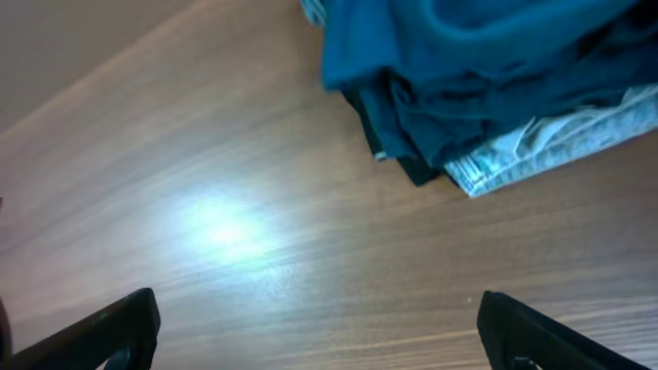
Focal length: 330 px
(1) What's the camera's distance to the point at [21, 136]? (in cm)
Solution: 64.2 centimeters
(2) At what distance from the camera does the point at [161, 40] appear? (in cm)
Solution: 50.9 centimeters
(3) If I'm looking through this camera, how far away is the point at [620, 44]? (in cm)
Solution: 20.3 centimeters
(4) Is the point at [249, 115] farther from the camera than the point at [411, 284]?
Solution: yes
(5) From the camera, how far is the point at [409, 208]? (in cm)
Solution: 33.7 centimeters
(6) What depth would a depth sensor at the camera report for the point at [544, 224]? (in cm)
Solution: 29.0 centimeters
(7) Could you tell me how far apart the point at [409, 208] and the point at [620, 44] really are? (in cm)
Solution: 19.8 centimeters
